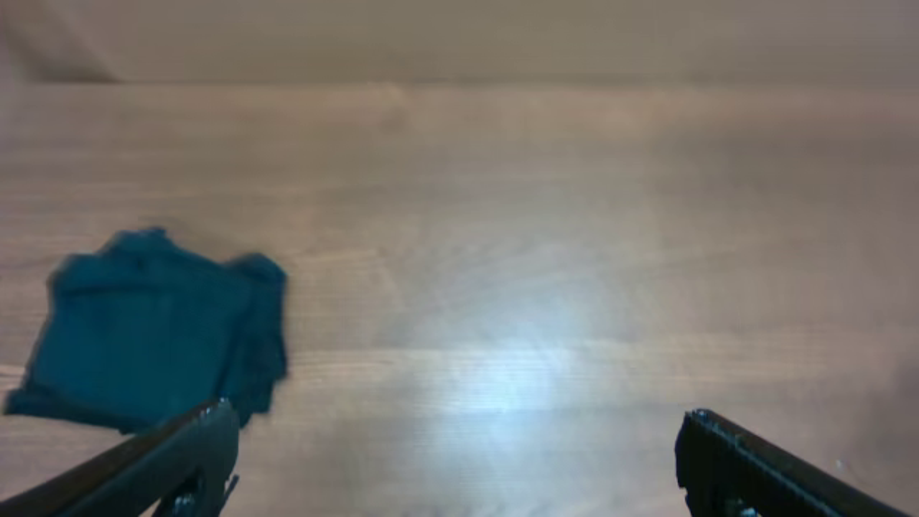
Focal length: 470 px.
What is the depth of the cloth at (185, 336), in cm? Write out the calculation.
Real span ~ 22.1 cm
Edges: (49, 315), (285, 353)
Span in the image = sqrt((285 - 49)**2 + (353 - 315)**2) = 239 px
Distance from the camera = focal length * real span / span in the image = 470 * 22.1 / 239 = 43.5 cm
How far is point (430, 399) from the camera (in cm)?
50.0
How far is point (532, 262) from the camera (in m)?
0.565
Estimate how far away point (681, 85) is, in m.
0.682
